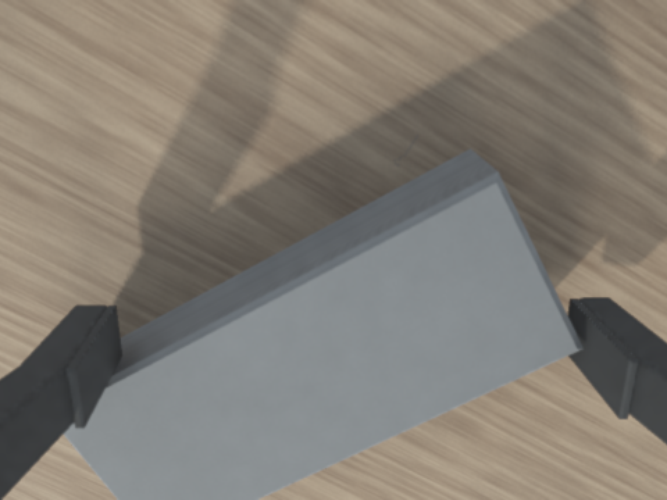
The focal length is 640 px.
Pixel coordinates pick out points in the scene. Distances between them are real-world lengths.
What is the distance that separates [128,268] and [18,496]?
0.279ft

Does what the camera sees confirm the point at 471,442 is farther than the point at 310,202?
Yes

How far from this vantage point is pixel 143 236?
16.4cm

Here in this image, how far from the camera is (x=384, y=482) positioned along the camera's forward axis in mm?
192

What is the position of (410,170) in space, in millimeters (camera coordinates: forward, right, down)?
(160, 19, -20)

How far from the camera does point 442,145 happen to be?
0.517 feet

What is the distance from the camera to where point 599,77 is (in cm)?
15.3

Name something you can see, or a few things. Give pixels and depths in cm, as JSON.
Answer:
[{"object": "block", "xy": [331, 346], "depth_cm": 14.4}]

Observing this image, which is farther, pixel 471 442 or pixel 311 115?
pixel 471 442

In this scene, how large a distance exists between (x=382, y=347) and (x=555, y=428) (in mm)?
74

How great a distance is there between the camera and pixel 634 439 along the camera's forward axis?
189mm

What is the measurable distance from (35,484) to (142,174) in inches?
4.09

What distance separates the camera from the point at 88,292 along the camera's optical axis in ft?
0.55

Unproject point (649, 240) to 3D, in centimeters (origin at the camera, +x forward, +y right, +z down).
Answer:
(16.8, 8.2, -0.2)

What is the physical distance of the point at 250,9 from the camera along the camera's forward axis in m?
0.15

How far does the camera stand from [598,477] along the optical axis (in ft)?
0.63

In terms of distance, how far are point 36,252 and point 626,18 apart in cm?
15.5

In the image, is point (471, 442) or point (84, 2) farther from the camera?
point (471, 442)
